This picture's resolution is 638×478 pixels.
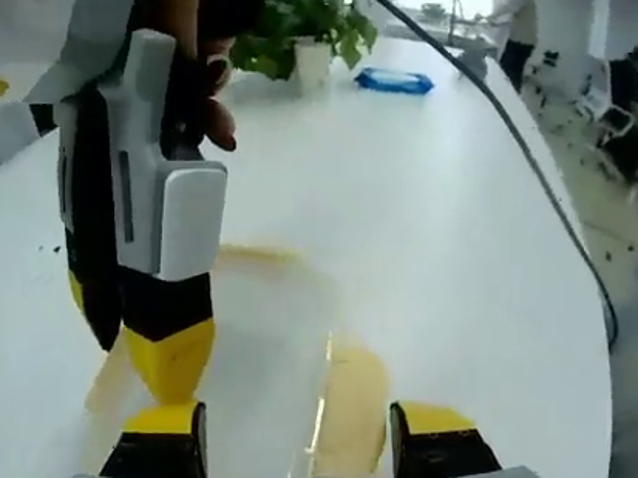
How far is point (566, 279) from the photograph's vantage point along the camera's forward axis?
0.883 ft

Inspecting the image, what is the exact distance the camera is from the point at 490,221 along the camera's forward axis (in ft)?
1.096

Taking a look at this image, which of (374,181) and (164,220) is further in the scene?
(374,181)

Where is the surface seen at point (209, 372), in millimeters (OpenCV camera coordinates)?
(-75, 92, 205)

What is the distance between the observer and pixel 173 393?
0.099 meters

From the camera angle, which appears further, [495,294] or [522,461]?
[495,294]

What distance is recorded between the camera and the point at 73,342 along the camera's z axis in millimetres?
210

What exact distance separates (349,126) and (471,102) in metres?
0.371

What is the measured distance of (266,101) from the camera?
24.66 inches

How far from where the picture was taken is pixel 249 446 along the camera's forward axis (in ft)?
0.552

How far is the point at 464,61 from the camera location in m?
0.863

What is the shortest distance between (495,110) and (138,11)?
78.2cm

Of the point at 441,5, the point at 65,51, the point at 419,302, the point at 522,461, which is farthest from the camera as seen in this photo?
the point at 441,5

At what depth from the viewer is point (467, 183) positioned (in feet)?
1.282

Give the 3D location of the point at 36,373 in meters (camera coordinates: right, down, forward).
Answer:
(-0.237, 0.113, 0.181)

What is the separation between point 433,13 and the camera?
3.317m

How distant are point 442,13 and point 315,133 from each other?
422.4 centimetres

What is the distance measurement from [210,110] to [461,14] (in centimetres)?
360.9

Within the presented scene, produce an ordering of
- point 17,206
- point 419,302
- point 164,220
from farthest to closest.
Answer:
1. point 17,206
2. point 419,302
3. point 164,220

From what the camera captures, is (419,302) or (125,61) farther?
(419,302)

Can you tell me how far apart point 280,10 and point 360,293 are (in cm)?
52.4

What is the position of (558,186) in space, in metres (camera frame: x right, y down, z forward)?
(0.374, -0.084, 0.405)

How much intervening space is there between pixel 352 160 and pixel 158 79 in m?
0.373
